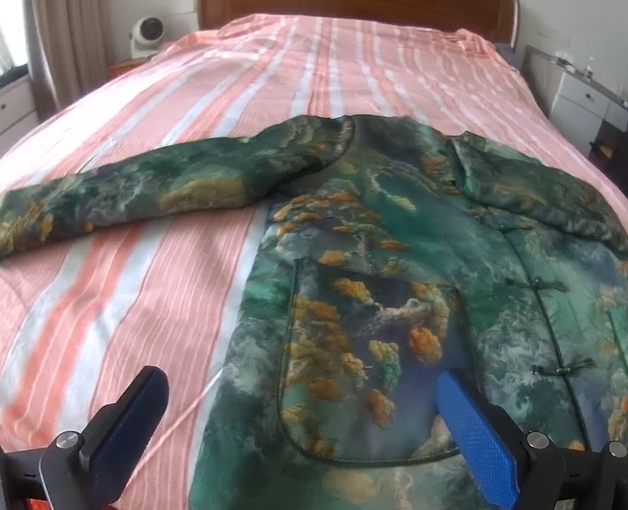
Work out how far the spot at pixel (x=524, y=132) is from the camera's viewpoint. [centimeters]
76

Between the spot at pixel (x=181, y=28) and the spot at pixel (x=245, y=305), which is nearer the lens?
spot at pixel (x=245, y=305)

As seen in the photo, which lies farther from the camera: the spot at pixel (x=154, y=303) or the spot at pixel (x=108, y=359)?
spot at pixel (x=154, y=303)

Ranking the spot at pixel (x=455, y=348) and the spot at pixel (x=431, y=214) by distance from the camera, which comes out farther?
spot at pixel (x=431, y=214)

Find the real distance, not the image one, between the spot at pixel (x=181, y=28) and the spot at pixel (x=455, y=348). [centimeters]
238

